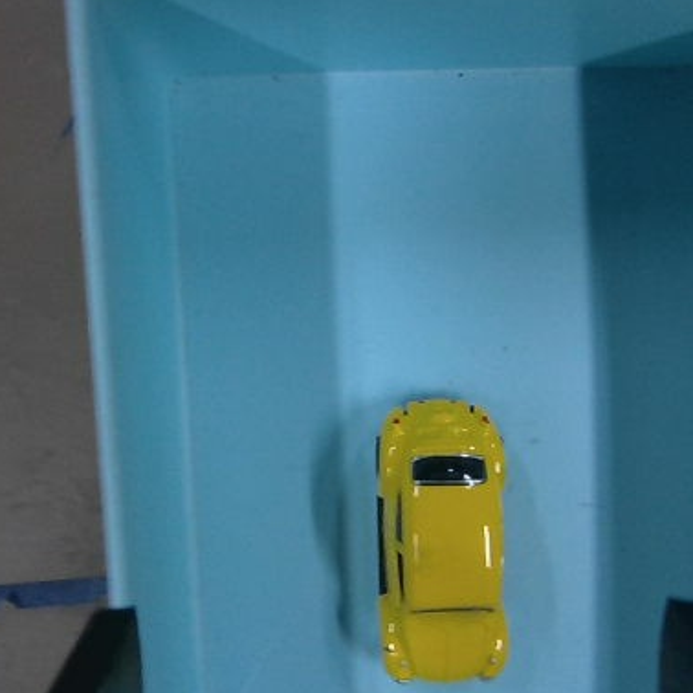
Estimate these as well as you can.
With respect to the gripper, is the yellow beetle car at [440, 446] located on the left or on the right?
Right.
Find the distance between the yellow beetle car and the camera.
28.9 cm.
